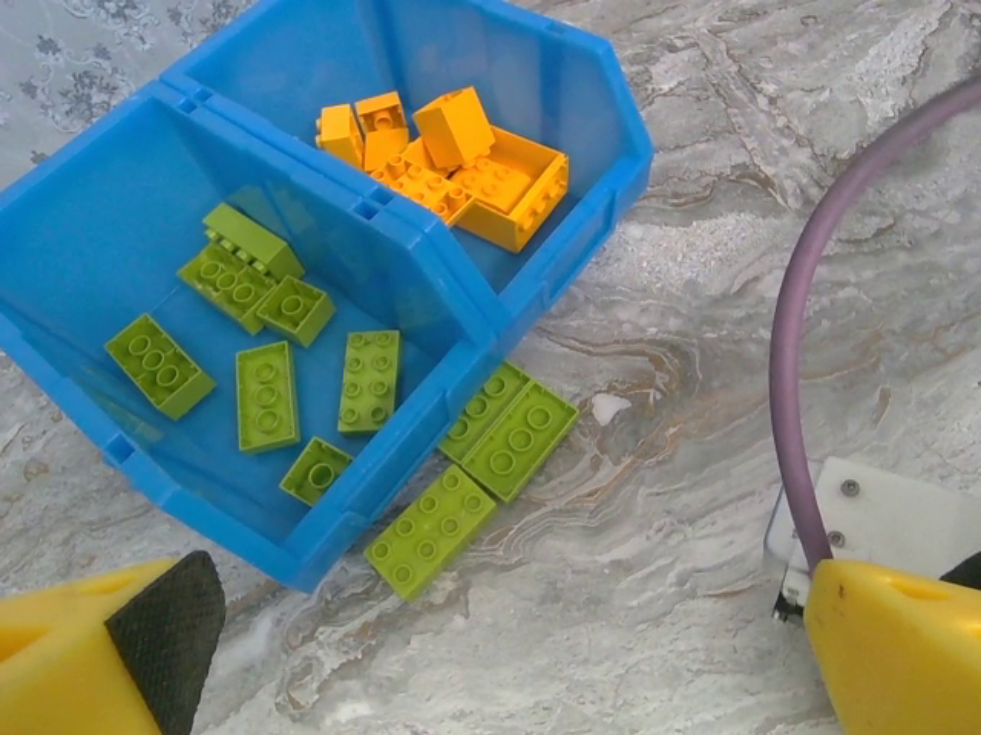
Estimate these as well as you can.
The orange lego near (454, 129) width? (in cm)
My estimate is 4.2 cm.
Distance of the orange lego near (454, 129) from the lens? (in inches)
14.9 in, roughly.
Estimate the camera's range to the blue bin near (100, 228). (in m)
Estimated at 0.342 m.
